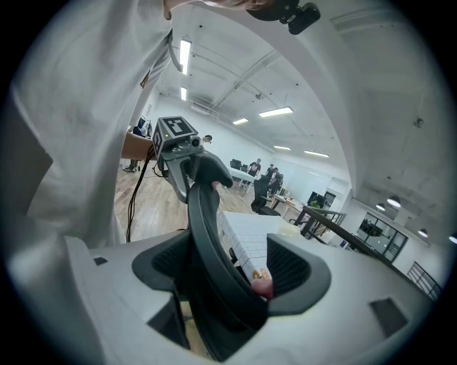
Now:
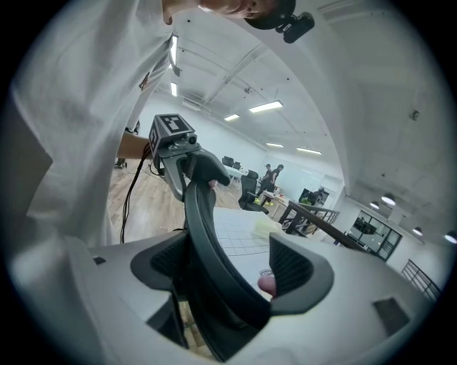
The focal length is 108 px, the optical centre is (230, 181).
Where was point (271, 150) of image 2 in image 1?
[278, 152]
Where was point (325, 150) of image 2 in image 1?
[332, 152]
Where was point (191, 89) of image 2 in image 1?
[200, 93]
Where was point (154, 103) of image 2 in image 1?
[163, 107]
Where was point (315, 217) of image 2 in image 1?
[326, 219]
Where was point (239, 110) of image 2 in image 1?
[247, 113]
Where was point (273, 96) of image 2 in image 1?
[283, 101]
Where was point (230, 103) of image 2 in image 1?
[239, 107]
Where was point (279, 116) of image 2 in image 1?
[288, 120]
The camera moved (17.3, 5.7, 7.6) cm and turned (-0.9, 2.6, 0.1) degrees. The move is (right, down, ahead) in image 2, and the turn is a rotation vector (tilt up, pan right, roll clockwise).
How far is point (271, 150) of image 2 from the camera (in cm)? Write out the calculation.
In image 1: (278, 152)
Lens distortion: small
Without the rotation = (278, 152) rotated by (0.9, -2.6, -0.1) degrees = (272, 151)
Shift in x = 272 − 271 = 1 px, too small to triangulate
Estimated depth ≈ 572.2 cm
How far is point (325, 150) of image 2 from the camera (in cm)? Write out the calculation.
In image 1: (332, 152)
Lens distortion: too large to triangulate
Estimated depth ≈ 396.1 cm
